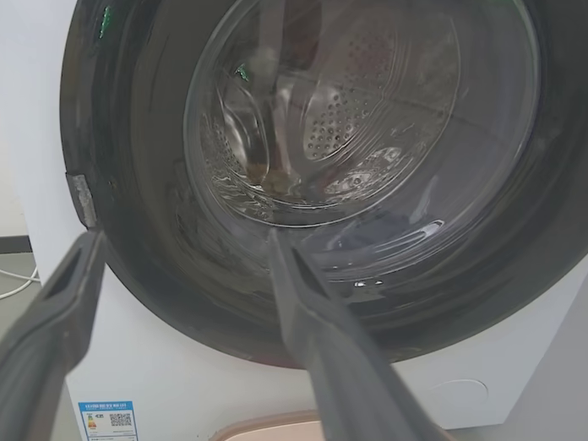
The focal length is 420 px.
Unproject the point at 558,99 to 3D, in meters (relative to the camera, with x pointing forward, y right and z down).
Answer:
(0.399, 0.220, -0.103)

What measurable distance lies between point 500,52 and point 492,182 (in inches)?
4.77

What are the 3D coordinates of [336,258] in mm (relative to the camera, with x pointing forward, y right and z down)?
(471, 44, 41)

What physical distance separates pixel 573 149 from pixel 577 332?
2.236 feet

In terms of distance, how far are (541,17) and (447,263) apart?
0.23m

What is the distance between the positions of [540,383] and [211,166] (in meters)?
0.74

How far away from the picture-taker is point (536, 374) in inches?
33.23

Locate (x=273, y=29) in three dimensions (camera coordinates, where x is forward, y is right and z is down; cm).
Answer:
(36.0, -1.8, -16.5)

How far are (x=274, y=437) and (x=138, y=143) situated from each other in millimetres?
394

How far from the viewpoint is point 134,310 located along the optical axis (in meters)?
0.43

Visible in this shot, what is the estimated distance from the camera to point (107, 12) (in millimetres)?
272

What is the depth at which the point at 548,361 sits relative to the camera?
2.871 ft

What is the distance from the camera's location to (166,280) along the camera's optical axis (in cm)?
38.8

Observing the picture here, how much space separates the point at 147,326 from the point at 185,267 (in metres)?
0.11

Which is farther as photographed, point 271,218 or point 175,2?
point 271,218

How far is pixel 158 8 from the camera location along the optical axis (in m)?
0.29

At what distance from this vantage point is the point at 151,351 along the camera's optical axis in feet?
1.54

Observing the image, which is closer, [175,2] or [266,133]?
[175,2]

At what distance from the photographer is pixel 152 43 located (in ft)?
0.98

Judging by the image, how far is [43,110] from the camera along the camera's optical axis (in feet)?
1.01

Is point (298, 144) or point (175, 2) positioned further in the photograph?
point (298, 144)
